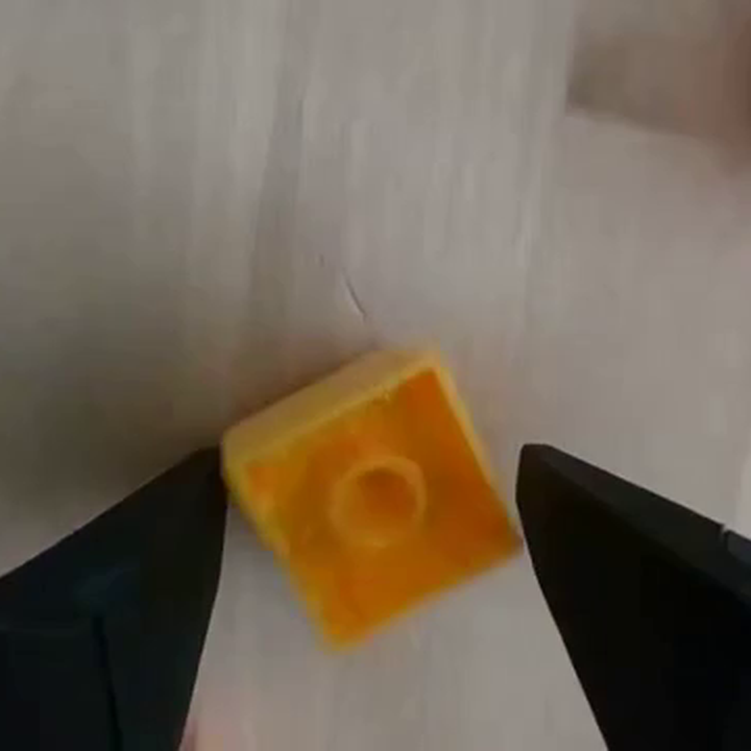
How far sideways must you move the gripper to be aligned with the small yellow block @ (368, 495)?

About 0.2 cm left, I think.

